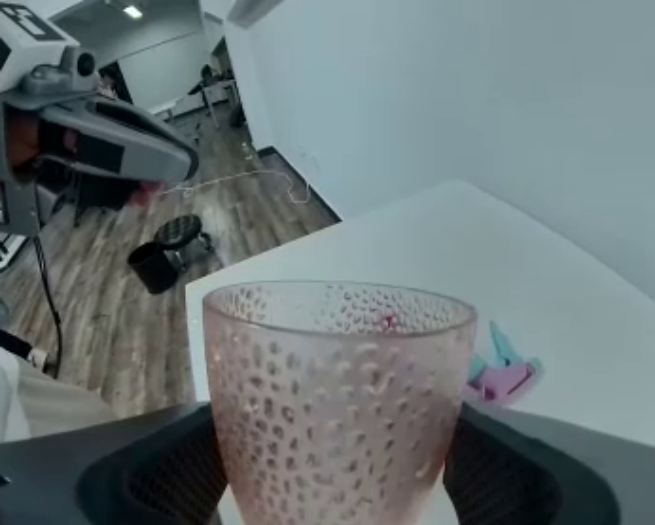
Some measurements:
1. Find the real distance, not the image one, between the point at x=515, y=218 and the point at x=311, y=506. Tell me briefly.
Close to 53.8 cm.
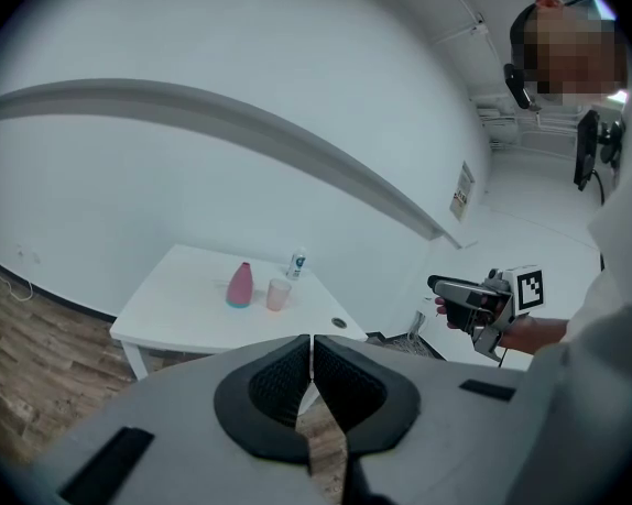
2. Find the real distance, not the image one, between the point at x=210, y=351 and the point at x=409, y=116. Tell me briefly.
Close to 155.4 cm.
